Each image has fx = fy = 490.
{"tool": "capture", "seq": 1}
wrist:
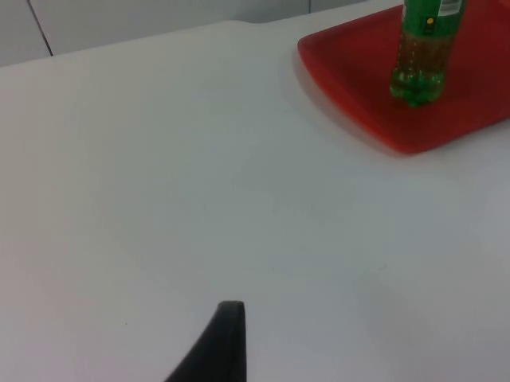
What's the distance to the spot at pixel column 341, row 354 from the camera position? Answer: 39.9cm
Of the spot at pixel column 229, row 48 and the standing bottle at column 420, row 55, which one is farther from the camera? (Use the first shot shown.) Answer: the spot at pixel column 229, row 48
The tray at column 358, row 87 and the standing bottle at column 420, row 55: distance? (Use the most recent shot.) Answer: 9.4cm
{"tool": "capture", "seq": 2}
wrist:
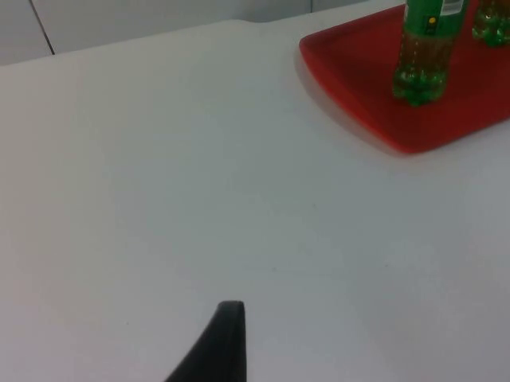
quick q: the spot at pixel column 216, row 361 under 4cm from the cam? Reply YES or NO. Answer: NO
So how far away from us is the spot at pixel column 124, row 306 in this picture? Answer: 43.7cm
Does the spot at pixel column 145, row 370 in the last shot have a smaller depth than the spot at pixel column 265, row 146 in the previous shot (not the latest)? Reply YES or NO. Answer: YES
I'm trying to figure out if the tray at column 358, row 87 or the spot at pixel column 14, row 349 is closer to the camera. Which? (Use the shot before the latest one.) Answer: the spot at pixel column 14, row 349
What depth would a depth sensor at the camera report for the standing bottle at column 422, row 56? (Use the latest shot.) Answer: 53.4cm
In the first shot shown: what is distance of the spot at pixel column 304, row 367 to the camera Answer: 39.3cm
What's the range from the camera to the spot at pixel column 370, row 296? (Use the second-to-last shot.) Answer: 43.1cm
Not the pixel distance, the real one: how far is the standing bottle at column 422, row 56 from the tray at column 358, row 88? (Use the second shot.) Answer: 9.3cm
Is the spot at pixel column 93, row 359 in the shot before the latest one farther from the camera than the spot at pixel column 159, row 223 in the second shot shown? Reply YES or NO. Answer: NO
